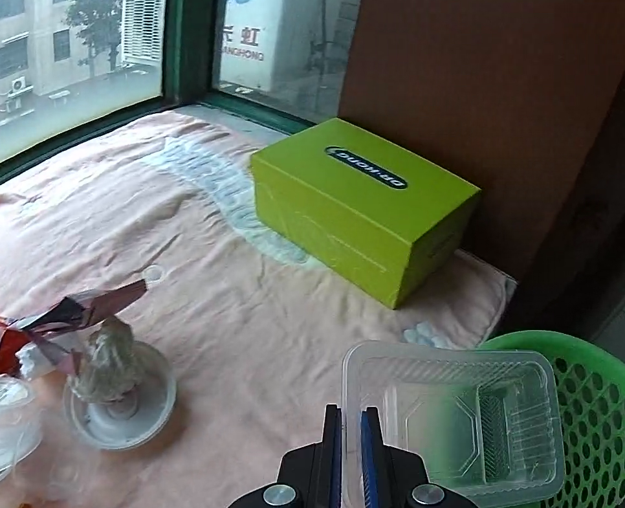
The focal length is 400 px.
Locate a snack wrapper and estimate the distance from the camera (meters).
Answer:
(43, 332), 0.245 meters

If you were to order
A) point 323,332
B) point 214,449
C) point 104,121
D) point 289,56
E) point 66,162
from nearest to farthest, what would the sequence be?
point 214,449
point 323,332
point 66,162
point 104,121
point 289,56

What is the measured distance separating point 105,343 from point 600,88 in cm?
47.7

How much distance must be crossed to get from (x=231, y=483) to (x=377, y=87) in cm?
43.8

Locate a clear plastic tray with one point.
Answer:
(451, 422)

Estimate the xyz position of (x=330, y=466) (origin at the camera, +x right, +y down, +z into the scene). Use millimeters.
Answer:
(4, 49, 84)

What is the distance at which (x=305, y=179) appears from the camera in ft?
1.270

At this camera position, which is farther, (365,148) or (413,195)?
(365,148)

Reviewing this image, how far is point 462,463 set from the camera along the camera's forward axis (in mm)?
133

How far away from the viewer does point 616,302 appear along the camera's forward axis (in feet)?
1.860

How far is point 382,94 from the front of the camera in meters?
0.451

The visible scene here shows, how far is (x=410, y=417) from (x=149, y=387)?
21.7cm

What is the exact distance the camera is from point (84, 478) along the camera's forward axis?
8.68 inches

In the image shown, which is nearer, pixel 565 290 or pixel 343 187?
pixel 343 187

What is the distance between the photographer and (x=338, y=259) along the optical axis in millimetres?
404

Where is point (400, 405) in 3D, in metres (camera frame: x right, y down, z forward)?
(0.035, 0.059, 0.146)

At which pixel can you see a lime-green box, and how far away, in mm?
[367, 202], 361 mm

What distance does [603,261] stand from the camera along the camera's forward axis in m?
0.662

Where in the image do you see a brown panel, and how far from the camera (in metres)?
(509,73), 0.346 metres

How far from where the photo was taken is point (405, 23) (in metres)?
0.389

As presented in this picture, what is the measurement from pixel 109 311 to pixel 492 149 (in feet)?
1.310
